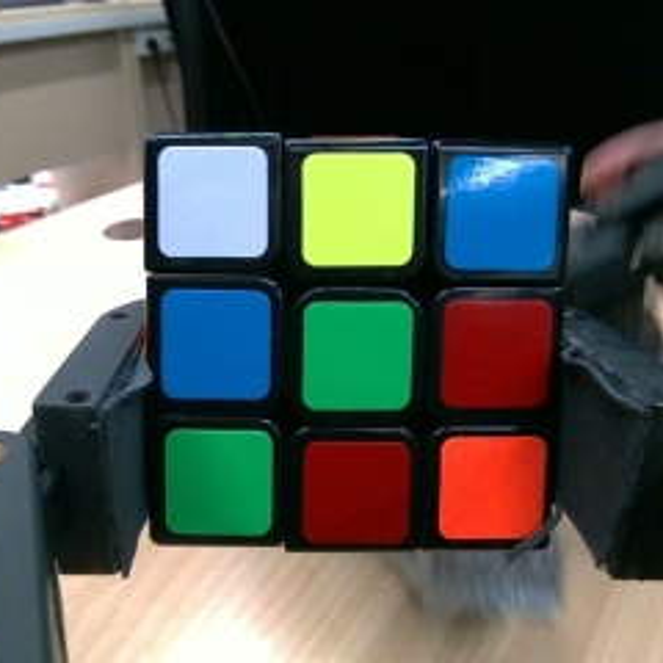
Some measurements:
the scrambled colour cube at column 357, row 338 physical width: 60 millimetres
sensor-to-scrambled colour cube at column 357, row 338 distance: 88 millimetres
